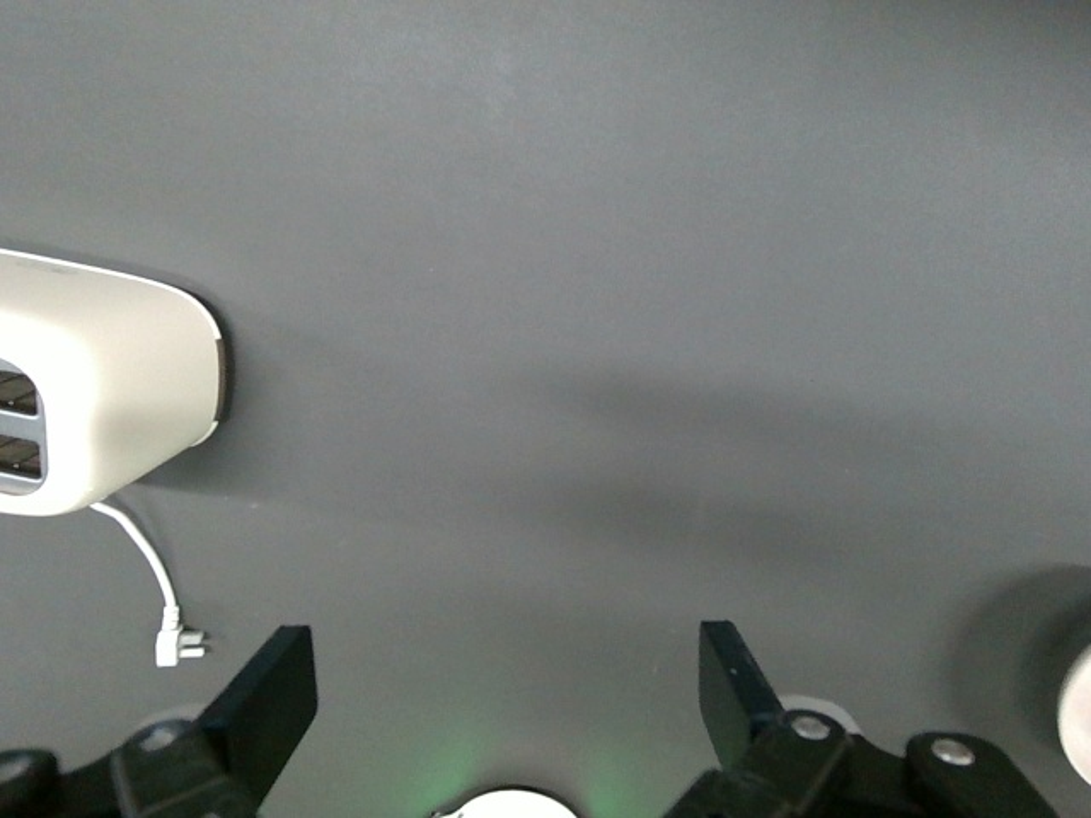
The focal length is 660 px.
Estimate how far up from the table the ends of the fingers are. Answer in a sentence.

I'd estimate 0.38 meters.

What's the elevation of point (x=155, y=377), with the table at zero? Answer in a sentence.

Its height is 0.09 meters.

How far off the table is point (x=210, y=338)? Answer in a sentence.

It's 0.02 meters up.

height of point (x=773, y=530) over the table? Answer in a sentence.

Its height is 0.00 meters.

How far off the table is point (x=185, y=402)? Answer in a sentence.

Its height is 0.06 meters.

